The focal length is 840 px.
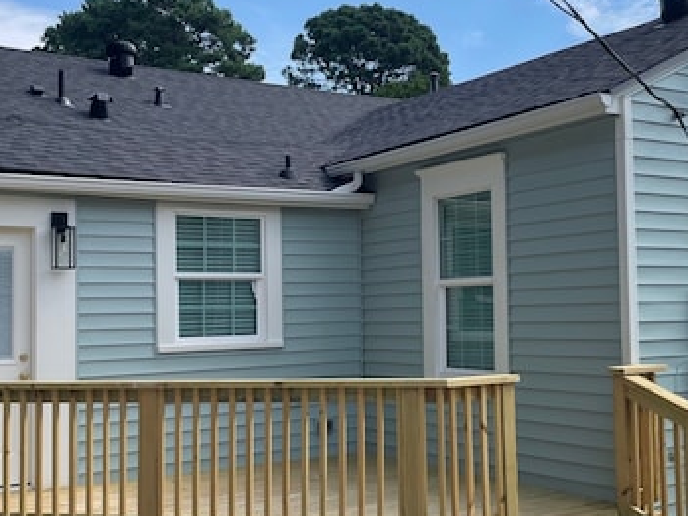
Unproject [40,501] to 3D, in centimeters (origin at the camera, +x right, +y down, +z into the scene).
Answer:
(-167, 134, 476)

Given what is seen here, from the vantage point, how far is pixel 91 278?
6875 millimetres

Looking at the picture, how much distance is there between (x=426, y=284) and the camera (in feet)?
23.9

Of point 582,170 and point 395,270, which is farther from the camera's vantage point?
point 395,270

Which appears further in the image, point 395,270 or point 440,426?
point 395,270

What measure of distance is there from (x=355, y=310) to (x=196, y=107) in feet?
12.6

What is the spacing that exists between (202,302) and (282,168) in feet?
5.22

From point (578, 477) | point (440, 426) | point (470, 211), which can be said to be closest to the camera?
point (440, 426)

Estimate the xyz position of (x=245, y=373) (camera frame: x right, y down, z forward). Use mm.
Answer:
(-869, 1025, 7568)

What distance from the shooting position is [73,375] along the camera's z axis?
265 inches

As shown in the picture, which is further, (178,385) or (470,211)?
(470,211)

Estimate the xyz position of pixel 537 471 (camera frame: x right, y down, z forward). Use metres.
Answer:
(1.41, 1.56, 6.09)

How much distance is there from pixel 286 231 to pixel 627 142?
134 inches

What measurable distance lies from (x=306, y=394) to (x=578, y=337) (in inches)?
88.8

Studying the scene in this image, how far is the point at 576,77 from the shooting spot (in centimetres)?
665

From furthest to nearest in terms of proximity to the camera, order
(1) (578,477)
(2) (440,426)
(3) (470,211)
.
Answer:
1. (3) (470,211)
2. (1) (578,477)
3. (2) (440,426)

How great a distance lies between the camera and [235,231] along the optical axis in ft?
25.0

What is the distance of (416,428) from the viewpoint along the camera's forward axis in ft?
14.0

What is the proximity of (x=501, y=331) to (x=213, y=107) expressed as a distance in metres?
5.75

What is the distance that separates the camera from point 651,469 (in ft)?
16.3

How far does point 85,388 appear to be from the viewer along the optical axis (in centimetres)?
472

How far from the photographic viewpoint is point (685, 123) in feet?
19.0

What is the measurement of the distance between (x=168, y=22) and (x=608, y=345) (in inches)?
1147
